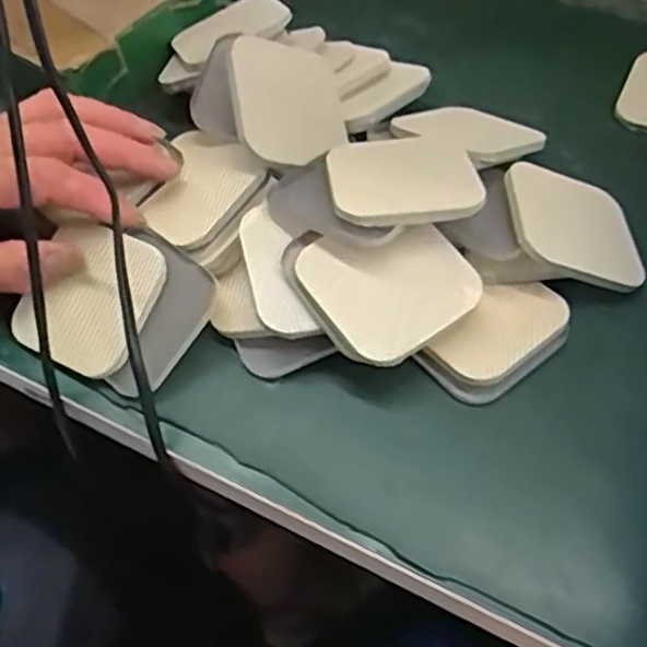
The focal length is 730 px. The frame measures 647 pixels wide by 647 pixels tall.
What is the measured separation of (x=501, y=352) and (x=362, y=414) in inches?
2.55

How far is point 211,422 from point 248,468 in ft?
0.090

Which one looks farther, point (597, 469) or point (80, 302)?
point (80, 302)

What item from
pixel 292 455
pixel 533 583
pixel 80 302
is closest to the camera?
pixel 533 583

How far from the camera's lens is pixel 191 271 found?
33.2 centimetres

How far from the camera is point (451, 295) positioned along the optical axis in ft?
1.005

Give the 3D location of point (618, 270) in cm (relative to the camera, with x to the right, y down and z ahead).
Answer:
(13.0, -2.3, 32.4)

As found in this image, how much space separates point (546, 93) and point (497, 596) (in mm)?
285

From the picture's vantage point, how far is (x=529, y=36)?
0.458m

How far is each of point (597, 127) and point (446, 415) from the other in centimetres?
20.1

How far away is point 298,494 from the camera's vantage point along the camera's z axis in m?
0.293

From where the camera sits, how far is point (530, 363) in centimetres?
31.6

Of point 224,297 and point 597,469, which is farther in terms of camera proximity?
point 224,297

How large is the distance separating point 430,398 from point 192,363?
10.6 centimetres

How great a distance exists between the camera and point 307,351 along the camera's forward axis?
1.064 ft

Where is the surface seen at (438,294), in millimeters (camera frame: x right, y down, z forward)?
(48, -12, 306)

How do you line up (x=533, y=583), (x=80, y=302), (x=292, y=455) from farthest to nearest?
(x=80, y=302), (x=292, y=455), (x=533, y=583)

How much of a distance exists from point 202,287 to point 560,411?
165mm

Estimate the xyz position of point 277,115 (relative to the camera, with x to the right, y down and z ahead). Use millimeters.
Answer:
(-25, -111, 388)

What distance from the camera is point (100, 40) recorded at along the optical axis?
407mm

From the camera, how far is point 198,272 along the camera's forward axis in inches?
13.05

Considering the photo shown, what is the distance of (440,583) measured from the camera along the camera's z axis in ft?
0.885
